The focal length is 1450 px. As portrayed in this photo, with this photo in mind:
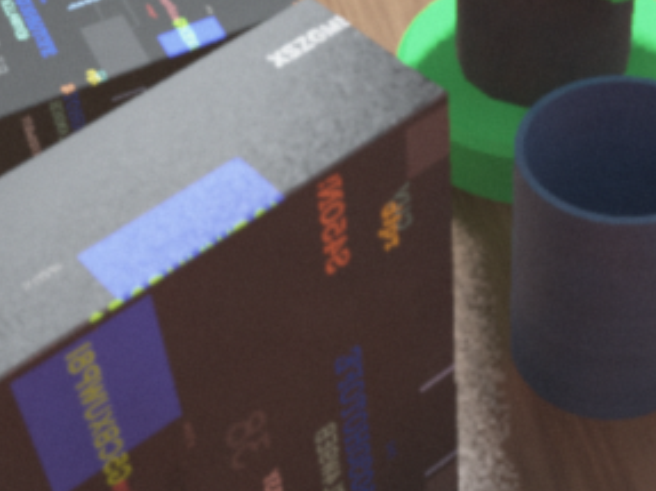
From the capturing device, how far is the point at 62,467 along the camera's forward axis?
367 millimetres

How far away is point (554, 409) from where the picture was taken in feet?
1.844

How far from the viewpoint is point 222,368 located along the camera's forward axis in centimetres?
38.9

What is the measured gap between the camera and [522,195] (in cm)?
50.2
